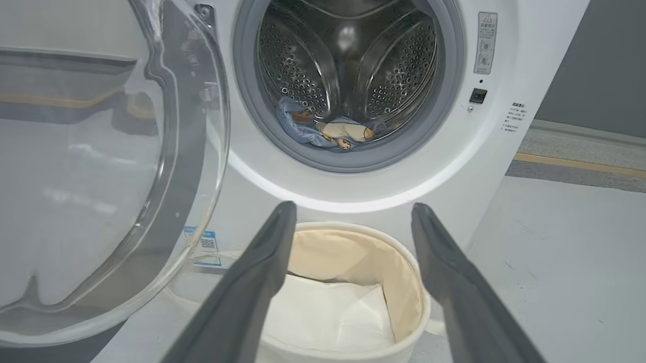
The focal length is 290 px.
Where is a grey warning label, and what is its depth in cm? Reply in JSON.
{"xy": [486, 43], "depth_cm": 40.5}
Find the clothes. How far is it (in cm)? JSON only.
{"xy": [323, 129], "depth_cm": 54.2}
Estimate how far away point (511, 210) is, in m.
1.074
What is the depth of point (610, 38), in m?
1.254
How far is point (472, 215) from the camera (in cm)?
56.3
